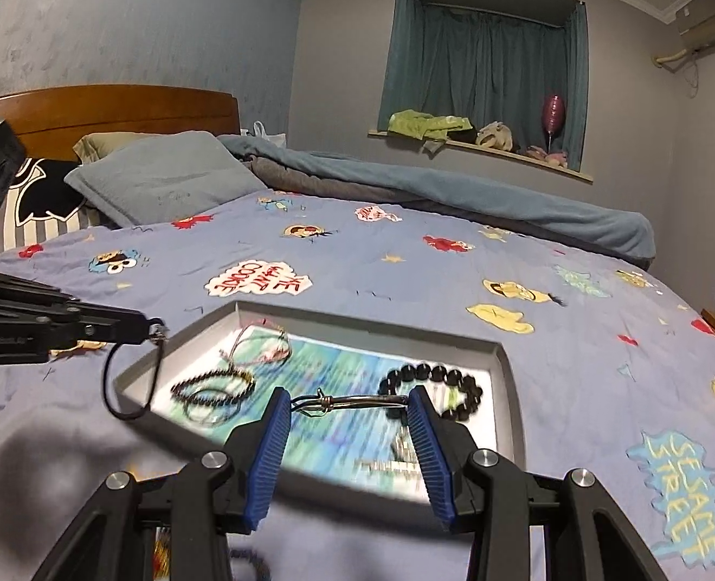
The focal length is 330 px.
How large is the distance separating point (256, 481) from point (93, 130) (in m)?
1.457

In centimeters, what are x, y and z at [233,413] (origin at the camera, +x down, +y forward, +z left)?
(9.6, 23.8, 9.8)

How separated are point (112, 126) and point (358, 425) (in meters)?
1.452

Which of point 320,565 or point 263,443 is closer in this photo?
point 263,443

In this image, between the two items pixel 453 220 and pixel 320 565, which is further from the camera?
pixel 453 220

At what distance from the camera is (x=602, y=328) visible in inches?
16.69

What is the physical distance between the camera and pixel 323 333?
0.348 meters

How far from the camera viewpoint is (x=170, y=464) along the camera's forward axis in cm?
18.0

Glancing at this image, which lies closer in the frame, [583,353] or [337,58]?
[583,353]

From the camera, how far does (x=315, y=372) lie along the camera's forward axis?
302mm

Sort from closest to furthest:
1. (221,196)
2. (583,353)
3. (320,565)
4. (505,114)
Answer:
(320,565) < (583,353) < (221,196) < (505,114)

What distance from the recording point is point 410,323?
404 millimetres

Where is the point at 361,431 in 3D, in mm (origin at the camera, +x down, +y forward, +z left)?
(105, 234, -4)

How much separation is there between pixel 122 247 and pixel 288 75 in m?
2.209

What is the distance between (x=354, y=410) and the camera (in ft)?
0.849

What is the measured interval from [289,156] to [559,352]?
4.167 feet

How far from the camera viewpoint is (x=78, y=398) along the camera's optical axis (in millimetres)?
209

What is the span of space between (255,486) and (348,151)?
99.33 inches

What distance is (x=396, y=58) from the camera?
77.64 inches

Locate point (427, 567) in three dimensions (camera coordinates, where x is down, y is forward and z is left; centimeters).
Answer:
(14.6, 13.0, -4.0)

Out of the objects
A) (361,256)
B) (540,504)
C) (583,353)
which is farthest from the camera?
(361,256)

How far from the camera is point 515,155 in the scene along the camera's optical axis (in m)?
1.953

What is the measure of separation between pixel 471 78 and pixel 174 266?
282.7 centimetres
